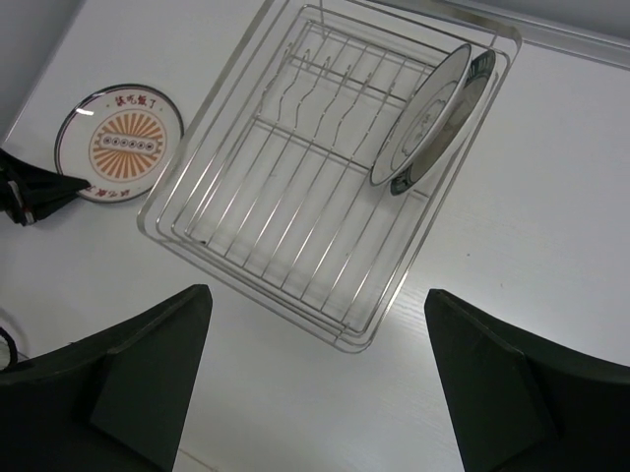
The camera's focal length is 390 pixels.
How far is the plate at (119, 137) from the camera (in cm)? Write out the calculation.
Actual size ~ 19.8 cm
Edge pixels: (83, 196), (149, 86)
Apparent size = sqrt((149 - 83)**2 + (196 - 86)**2) = 128 px
Distance from the camera = focal length * actual size / apparent size = 390 * 19.8 / 128 = 60.3 cm
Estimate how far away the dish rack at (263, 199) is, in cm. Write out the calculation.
Actual size ~ 38.0 cm
Edge pixels: (218, 79), (443, 198)
Apparent size = sqrt((443 - 218)**2 + (198 - 79)**2) = 255 px
Distance from the camera = focal length * actual size / apparent size = 390 * 38.0 / 255 = 58.1 cm
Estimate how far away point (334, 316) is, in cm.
50.4
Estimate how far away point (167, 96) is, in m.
0.605
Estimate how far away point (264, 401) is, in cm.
49.5
